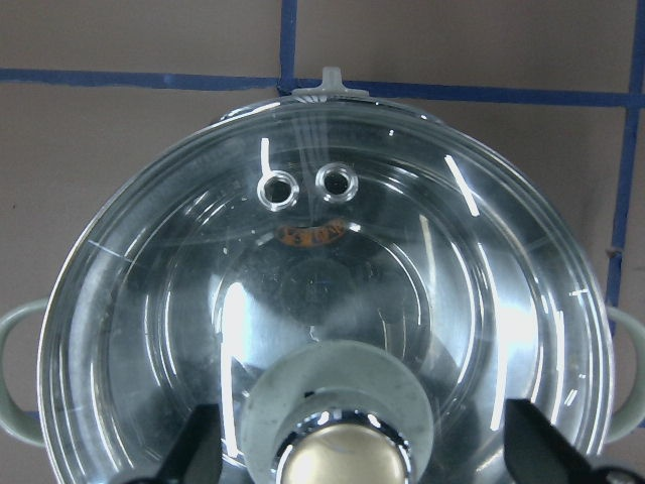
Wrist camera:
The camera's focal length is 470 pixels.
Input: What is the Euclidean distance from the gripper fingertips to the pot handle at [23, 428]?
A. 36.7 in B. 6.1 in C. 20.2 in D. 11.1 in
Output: B.
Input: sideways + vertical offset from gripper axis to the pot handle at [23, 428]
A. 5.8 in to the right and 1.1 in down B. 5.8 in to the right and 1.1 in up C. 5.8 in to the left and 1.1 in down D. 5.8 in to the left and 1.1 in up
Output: C.
